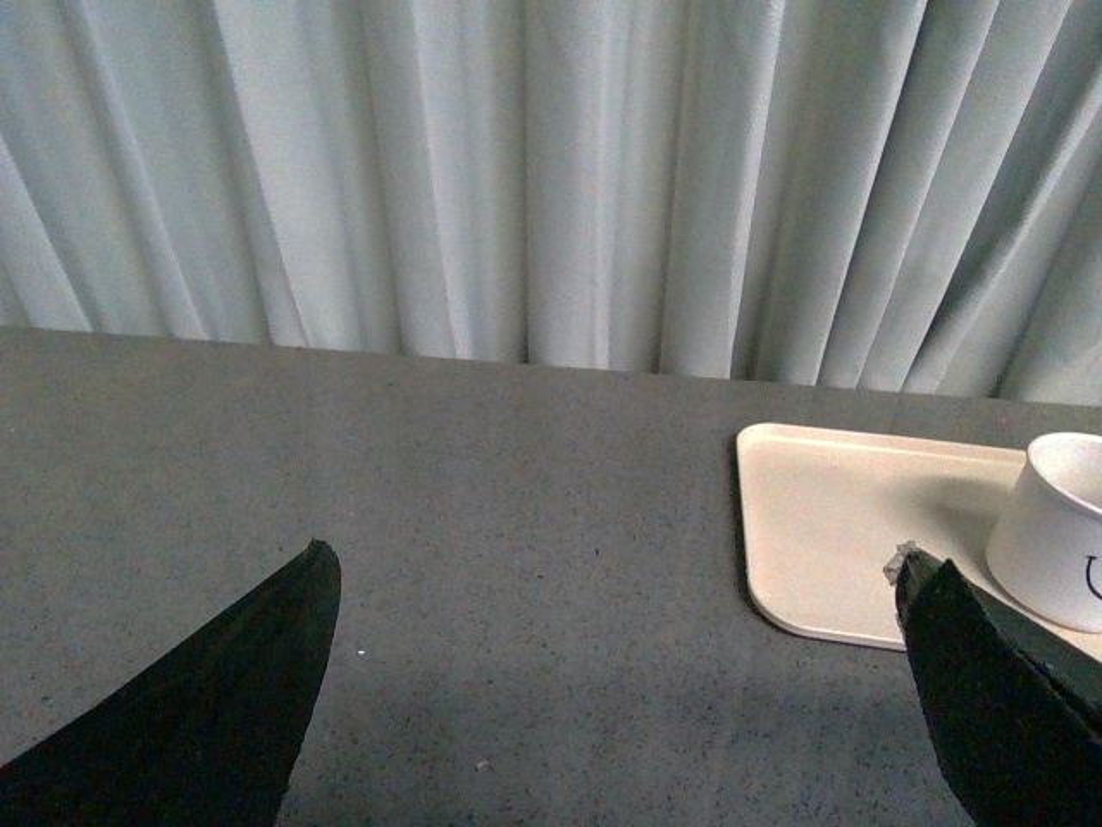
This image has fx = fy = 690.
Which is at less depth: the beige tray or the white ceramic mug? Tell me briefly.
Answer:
Pretty sure it's the white ceramic mug.
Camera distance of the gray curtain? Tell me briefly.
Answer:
Maybe 0.540m.
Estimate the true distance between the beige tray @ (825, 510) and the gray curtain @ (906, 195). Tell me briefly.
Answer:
Close to 0.261m.
